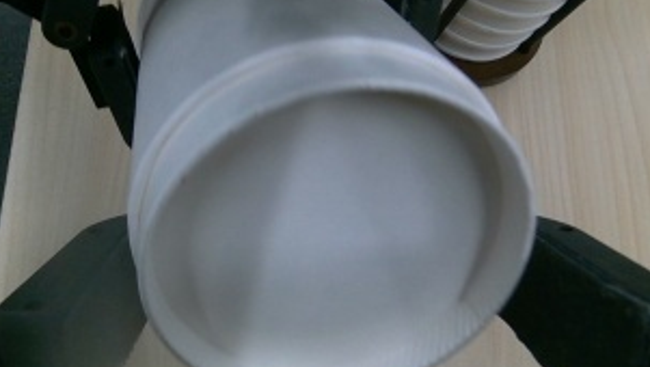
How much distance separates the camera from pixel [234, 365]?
69 millimetres

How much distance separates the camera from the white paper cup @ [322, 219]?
67 millimetres

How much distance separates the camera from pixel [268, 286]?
68 millimetres

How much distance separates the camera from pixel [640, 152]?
312 millimetres

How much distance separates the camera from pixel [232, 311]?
68 millimetres

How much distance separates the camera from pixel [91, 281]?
84 millimetres

